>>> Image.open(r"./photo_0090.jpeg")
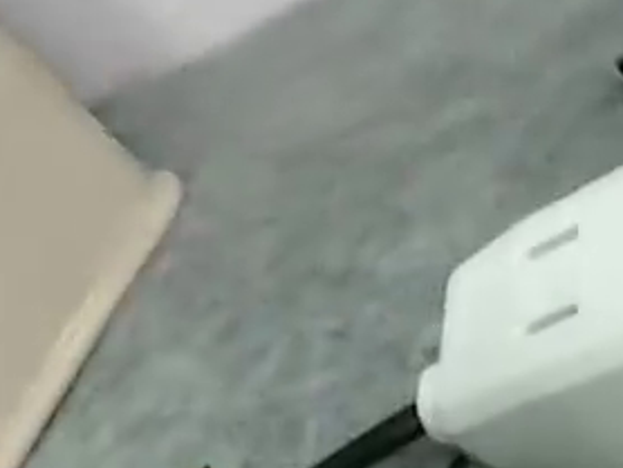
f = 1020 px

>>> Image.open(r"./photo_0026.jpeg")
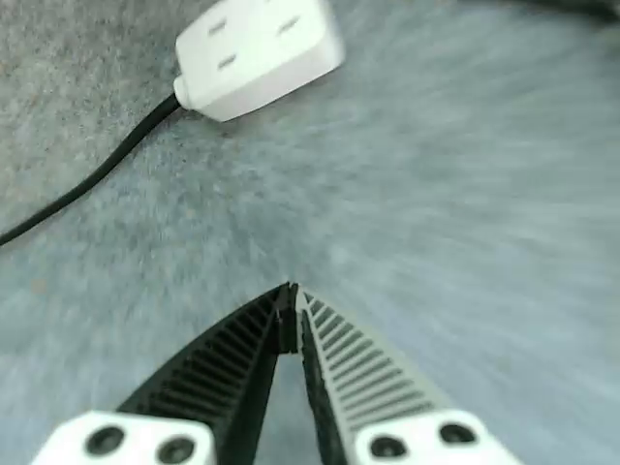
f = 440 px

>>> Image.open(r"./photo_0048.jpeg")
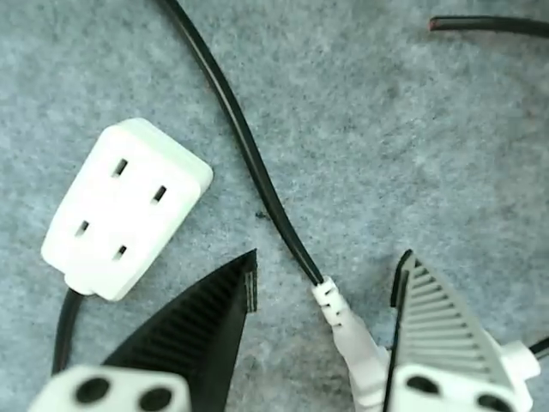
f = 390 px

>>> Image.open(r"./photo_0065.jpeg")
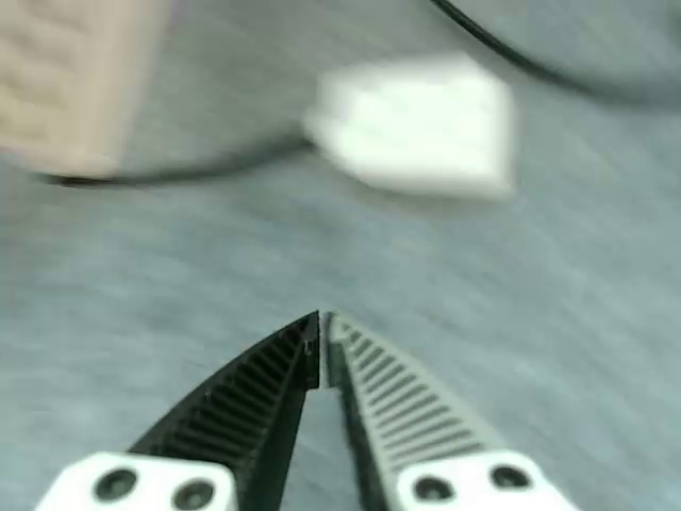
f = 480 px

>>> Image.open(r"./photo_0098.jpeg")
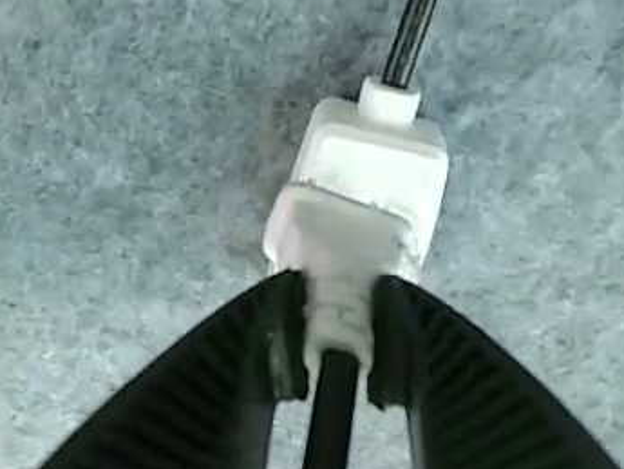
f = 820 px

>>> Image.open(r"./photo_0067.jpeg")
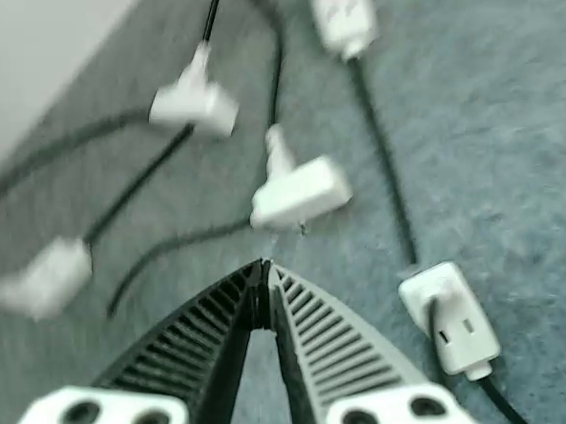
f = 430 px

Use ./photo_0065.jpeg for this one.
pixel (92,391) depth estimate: 0.17m
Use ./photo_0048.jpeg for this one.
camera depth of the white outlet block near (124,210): 0.12m
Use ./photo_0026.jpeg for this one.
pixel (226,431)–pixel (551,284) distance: 0.11m
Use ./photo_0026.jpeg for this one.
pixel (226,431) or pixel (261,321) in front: pixel (226,431)
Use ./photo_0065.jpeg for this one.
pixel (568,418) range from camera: 0.14m
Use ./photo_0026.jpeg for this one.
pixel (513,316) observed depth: 0.14m
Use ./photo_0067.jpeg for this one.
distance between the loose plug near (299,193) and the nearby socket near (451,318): 0.10m
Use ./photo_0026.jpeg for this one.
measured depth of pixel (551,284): 0.14m
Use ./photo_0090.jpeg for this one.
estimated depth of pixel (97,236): 0.33m
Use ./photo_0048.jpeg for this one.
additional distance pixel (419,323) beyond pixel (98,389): 0.02m
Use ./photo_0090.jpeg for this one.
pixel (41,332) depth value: 0.32m
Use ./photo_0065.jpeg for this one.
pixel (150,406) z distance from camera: 0.16m
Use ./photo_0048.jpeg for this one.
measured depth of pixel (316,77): 0.12m
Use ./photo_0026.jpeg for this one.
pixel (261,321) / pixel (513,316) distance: 0.08m
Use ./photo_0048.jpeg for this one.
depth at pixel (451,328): 0.09m
